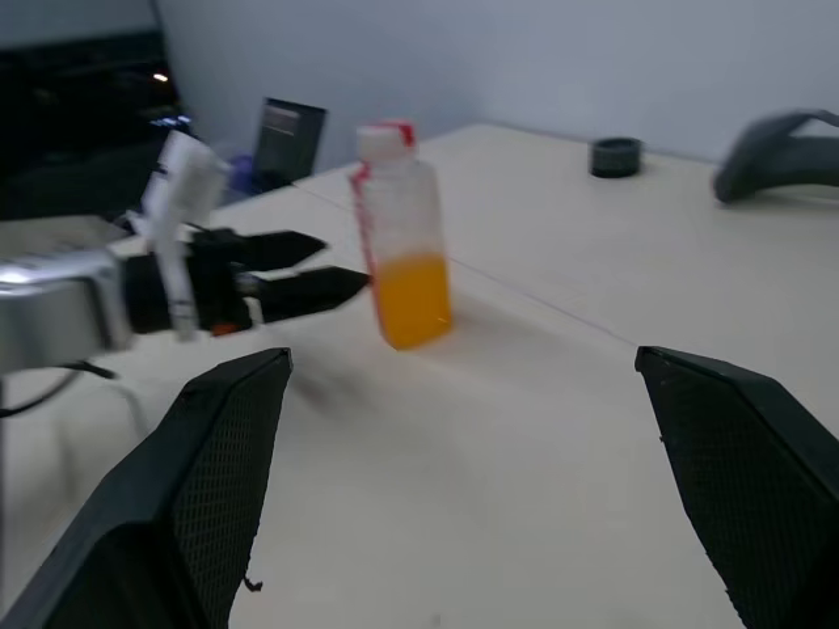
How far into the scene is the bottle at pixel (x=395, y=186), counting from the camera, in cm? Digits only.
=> 31.9
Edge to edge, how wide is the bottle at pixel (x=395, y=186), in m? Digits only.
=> 0.053
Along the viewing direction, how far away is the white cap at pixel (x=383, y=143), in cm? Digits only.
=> 31.4
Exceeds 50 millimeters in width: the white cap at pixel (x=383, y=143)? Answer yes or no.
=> No
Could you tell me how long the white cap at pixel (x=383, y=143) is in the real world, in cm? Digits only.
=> 3.3
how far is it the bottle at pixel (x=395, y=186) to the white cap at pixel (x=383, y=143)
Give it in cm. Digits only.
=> 2.7
